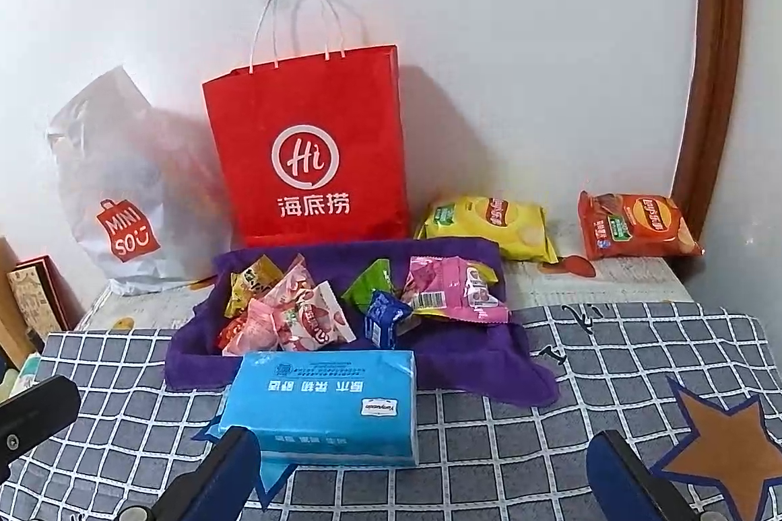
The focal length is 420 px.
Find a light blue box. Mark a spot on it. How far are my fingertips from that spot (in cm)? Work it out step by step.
Where the fingertips would meet: at (426, 431), depth: about 12.9 cm
Light blue box: at (320, 406), depth: about 30.3 cm
Ahead = object depth - fingertip depth = 30.3 - 12.9 = 17.4 cm
Right of the fingertips: about -7.9 cm
Down from the fingertips: about 3.1 cm
Straight-line distance = sqrt(ahead^2 + right^2 + down^2) = sqrt(17.4^2 + (-7.9)^2 + 3.1^2) = 19.4 cm
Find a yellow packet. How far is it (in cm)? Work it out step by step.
Position in the image: (514, 224)
Opposite edges: (427, 218), (547, 235)
Apparent size = sqrt((547 - 427)^2 + (235 - 218)^2) = 121 px
Physical size: about 16.3 cm
Depth = focal length * physical size / apparent size = 420 * 16.3 / 121 = 56.6 cm
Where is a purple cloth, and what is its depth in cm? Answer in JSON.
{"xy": [477, 358], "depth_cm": 36.4}
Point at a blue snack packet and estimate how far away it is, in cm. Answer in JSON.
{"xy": [387, 309], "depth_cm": 39.7}
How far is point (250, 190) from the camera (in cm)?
48.3
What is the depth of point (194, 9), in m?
0.39
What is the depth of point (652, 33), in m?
0.43
